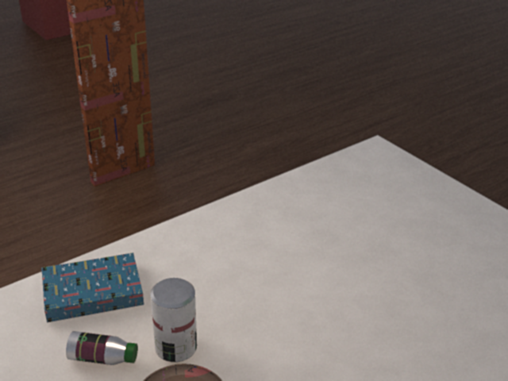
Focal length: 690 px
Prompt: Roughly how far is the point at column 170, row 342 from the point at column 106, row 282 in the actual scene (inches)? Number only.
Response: 8

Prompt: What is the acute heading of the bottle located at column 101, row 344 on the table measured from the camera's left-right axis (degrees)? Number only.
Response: 8

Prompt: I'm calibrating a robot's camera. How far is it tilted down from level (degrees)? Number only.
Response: 35

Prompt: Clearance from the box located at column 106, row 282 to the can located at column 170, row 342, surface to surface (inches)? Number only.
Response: 3

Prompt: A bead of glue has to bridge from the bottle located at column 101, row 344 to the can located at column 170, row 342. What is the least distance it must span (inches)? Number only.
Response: 1

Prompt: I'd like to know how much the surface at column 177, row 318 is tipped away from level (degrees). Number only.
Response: 90

